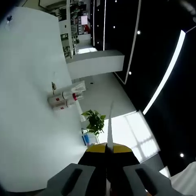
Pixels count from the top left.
The potted plant at column 95, row 121: more than 0.8 meters from the lens or not? True or false? true
At what distance from the camera does the surface at column 179, row 70 appear, in m? approximately 1.26 meters
Work out which of the surface at column 71, row 109 and the surface at column 77, row 57 is closer to the camera. the surface at column 71, row 109
For this image, determine the depth of the surface at column 97, row 81. (in m) approximately 3.77 meters
